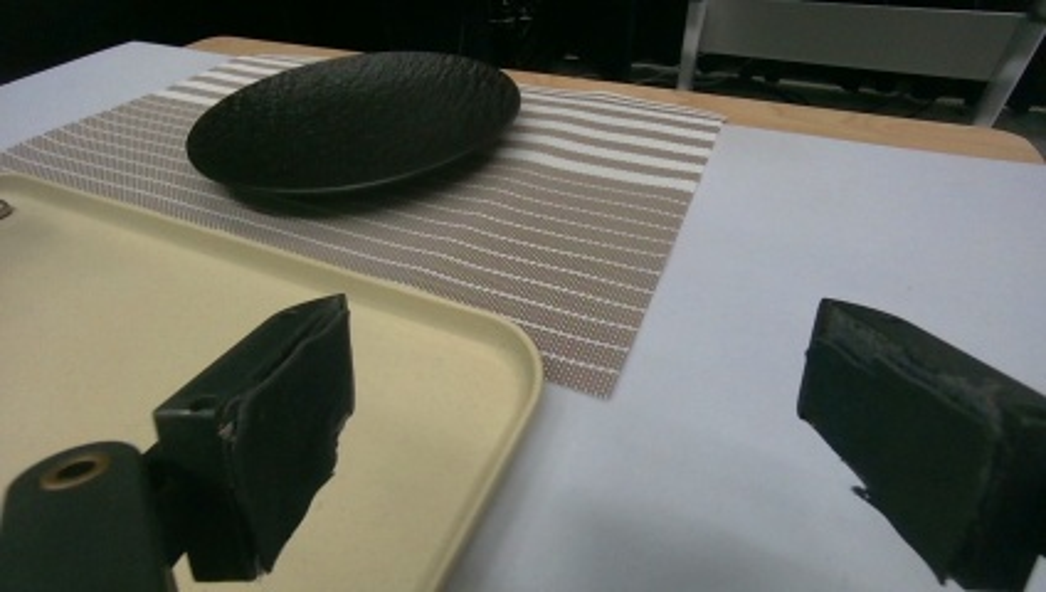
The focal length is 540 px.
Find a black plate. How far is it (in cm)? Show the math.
Location: (354, 122)
Edges: (188, 155), (517, 90)
Size in pixels = √((517 - 188)² + (155 - 90)²) = 335 px
Real size ≈ 20.4 cm
Distance from the camera = focal length · real size / size in pixels = 540 · 20.4 / 335 = 32.9 cm
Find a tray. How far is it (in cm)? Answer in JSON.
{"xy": [136, 289], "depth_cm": 25.0}
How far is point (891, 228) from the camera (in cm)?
26.5
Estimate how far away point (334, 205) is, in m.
0.30
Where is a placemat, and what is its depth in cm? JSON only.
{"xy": [529, 233], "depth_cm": 27.4}
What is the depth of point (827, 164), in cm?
31.4
